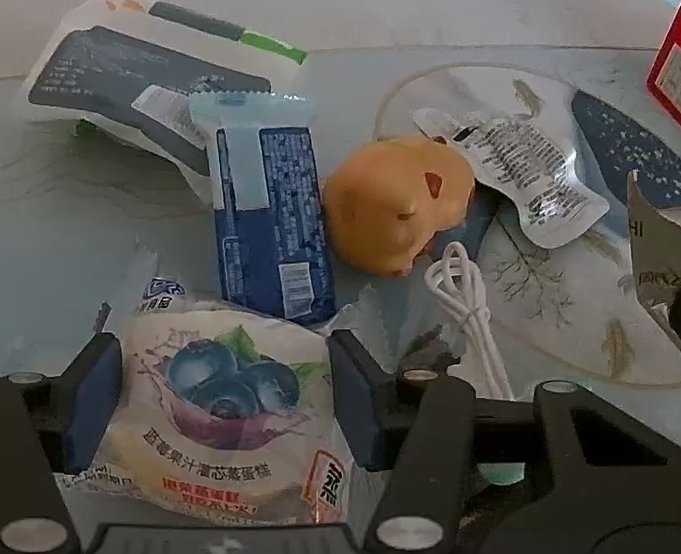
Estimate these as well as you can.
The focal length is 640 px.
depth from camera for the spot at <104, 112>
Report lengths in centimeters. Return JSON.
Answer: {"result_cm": 21.9}
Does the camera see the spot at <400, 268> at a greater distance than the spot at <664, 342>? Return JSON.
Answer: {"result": false}
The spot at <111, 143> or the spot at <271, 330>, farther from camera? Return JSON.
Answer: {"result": "spot at <111, 143>"}
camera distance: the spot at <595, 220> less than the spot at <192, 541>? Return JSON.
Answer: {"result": false}
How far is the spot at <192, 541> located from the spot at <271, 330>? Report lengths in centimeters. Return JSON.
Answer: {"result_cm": 8.8}
